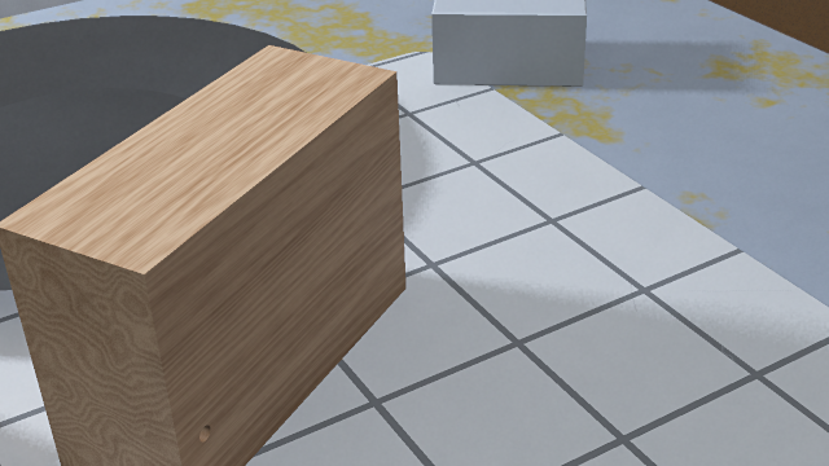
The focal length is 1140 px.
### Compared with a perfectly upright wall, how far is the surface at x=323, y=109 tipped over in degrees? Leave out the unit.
90

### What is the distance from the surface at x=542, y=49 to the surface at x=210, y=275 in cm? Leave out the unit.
27.8

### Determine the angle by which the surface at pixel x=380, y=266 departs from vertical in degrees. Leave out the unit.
0

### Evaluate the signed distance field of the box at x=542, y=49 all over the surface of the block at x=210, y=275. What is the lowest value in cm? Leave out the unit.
15.3

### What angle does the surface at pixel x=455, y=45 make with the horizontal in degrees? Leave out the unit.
90

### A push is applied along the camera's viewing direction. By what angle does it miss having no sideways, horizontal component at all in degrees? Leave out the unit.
57

